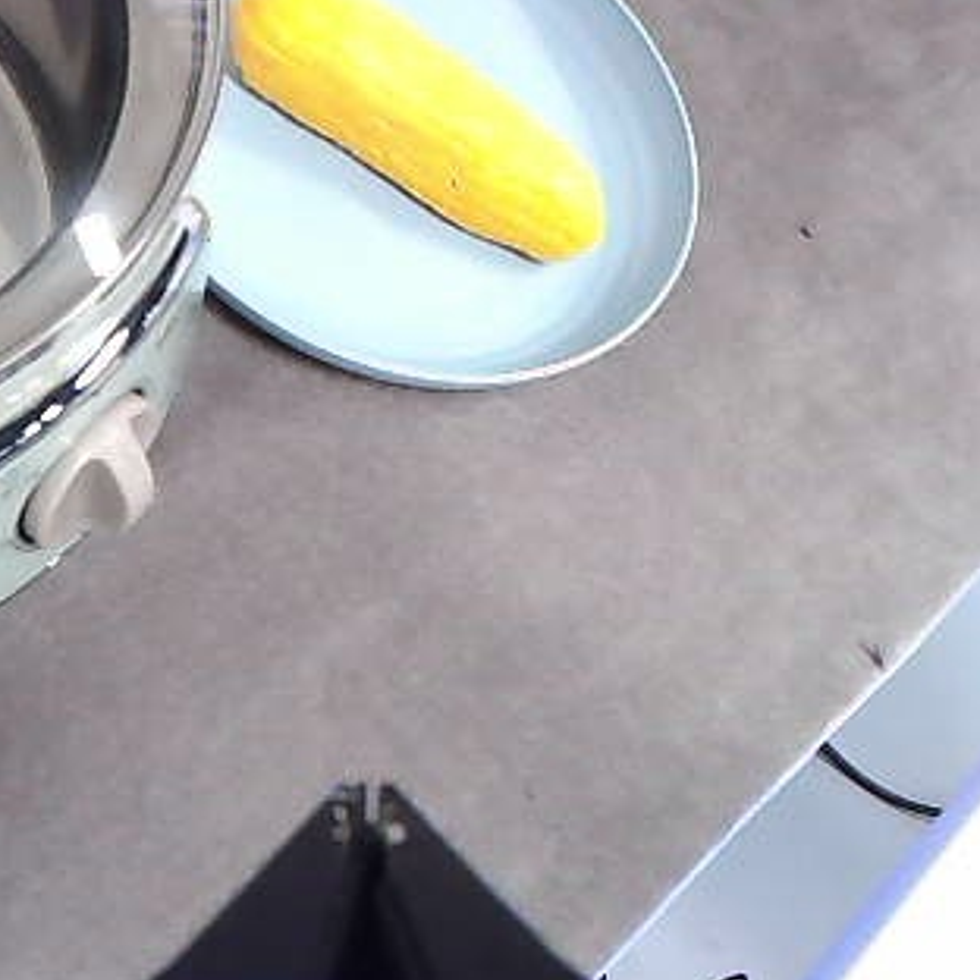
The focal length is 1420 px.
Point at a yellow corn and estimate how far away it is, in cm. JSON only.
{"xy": [325, 48], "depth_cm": 43.2}
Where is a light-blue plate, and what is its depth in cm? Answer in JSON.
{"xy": [325, 252], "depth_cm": 44.4}
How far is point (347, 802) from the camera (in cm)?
12.7
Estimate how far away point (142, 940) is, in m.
0.35
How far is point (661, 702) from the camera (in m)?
0.42
